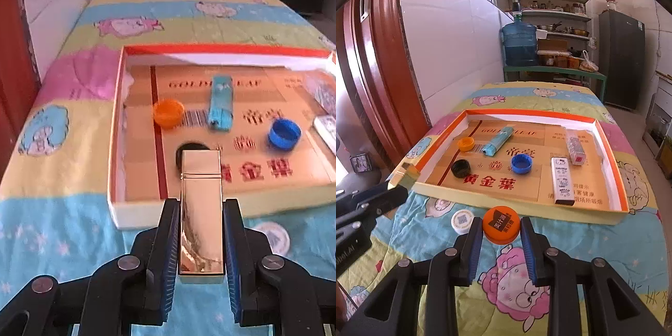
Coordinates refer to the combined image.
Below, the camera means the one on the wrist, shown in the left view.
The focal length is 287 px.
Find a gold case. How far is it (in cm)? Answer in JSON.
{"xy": [200, 214], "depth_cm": 11.5}
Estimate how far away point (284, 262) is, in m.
0.08
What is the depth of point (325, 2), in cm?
233.5
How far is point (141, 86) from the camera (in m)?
0.32
